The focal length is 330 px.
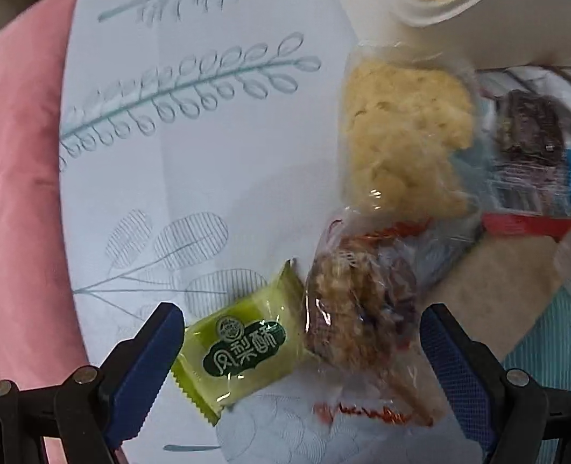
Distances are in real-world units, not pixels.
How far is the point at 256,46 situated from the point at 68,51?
138 millimetres

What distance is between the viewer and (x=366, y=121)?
0.418 ft

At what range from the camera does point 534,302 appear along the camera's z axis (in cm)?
13.2

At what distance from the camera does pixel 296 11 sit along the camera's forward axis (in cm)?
16.3

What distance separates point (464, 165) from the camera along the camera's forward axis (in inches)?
5.49

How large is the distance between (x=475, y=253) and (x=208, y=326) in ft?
0.41

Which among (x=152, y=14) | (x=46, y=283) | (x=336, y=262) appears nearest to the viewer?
(x=336, y=262)

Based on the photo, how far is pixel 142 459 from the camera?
14.5cm

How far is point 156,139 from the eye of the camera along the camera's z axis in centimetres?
15.8

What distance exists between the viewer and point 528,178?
14.2 centimetres

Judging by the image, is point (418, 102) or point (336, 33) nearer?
point (418, 102)

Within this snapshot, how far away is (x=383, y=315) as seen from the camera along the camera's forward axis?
0.391 feet

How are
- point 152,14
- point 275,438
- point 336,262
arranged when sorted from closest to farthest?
1. point 336,262
2. point 275,438
3. point 152,14

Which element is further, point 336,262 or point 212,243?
point 212,243

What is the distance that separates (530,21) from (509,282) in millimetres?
124

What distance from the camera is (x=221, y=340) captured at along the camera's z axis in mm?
133

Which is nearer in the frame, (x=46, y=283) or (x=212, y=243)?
(x=212, y=243)

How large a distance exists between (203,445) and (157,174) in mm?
143

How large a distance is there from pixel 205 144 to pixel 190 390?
0.383 ft

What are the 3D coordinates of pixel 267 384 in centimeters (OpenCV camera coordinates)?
(-0.8, 6.6, 13.2)

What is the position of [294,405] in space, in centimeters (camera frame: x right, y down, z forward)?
(0.4, 8.4, 14.5)

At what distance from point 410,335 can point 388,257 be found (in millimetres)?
36

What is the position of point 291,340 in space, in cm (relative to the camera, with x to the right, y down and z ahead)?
(0.2, 4.5, 13.2)
